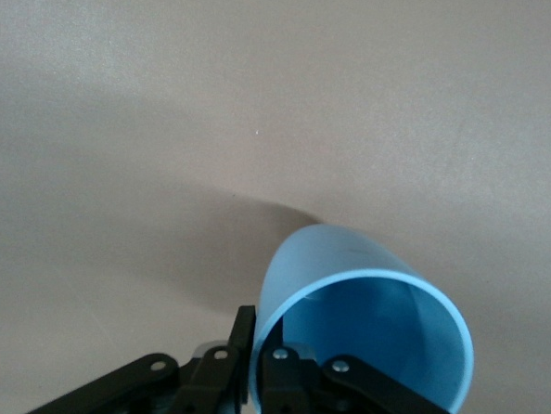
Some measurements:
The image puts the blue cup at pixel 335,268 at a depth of 5.0 in.
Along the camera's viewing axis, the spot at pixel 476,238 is 9.1 in out.
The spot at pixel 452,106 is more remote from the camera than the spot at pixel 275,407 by 5.1 in.
